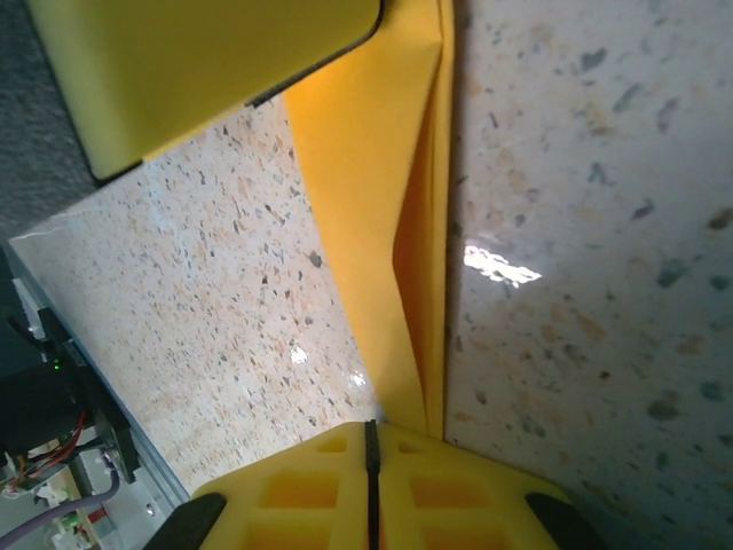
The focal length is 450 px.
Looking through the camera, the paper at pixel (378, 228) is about 73 mm away.
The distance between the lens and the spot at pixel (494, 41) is 52 mm.
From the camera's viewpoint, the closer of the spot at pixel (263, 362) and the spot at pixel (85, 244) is the spot at pixel (263, 362).
